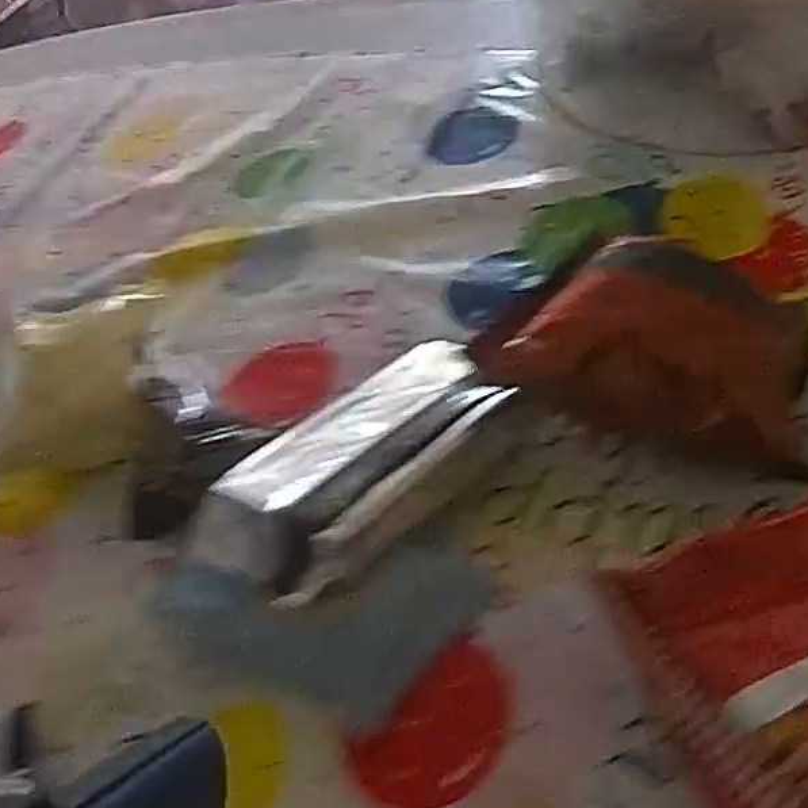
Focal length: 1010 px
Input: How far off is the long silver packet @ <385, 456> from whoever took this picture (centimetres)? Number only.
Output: 28
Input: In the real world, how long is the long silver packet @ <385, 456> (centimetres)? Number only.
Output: 10
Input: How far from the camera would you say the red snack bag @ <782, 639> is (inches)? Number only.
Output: 9
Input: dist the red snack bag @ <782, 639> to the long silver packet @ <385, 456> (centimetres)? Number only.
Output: 12
